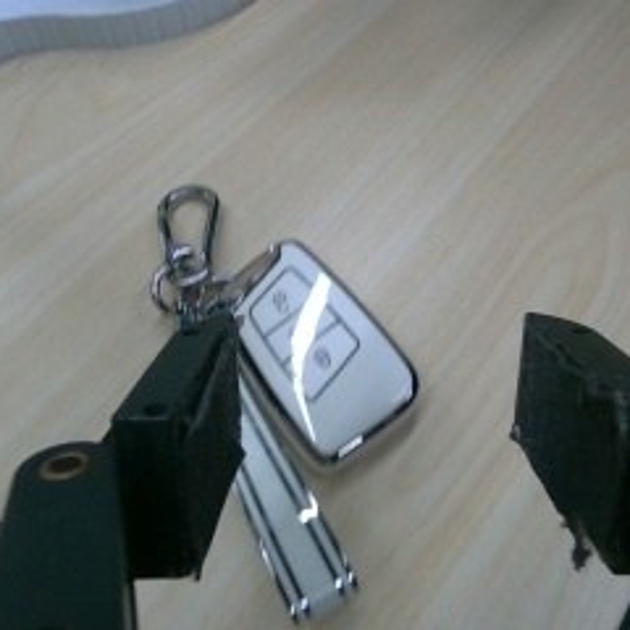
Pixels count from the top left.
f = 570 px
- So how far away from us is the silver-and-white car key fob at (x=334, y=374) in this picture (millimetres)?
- Approximately 159 mm.
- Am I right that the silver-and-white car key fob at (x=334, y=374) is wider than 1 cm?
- Yep
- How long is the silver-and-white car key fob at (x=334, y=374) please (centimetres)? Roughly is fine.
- I make the silver-and-white car key fob at (x=334, y=374) about 6 cm.
